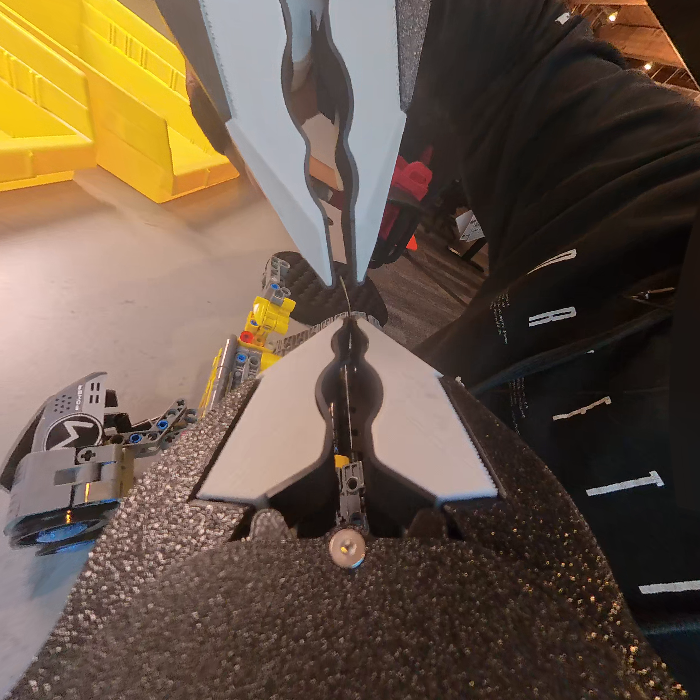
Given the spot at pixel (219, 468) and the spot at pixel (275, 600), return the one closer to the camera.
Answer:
the spot at pixel (275, 600)
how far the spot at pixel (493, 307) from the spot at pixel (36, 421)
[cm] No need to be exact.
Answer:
approx. 29 centimetres
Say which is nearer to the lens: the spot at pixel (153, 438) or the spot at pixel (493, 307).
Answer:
the spot at pixel (153, 438)
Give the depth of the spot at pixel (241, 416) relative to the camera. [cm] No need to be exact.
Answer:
approx. 8 centimetres
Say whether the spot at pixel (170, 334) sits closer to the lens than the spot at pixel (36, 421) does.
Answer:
no
